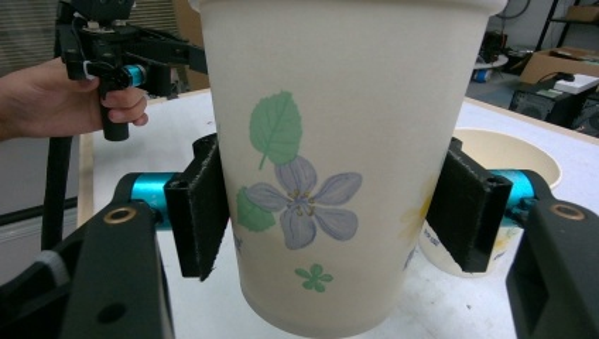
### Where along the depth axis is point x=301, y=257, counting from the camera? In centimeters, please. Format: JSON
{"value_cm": 8.1}

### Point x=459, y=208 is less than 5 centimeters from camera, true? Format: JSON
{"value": false}

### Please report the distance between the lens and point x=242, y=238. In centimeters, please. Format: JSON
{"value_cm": 9.0}

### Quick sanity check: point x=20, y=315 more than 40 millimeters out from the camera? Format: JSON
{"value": true}

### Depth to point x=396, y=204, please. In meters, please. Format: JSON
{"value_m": 0.076}

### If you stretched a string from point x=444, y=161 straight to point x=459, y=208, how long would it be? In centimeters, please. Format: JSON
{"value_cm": 1.4}

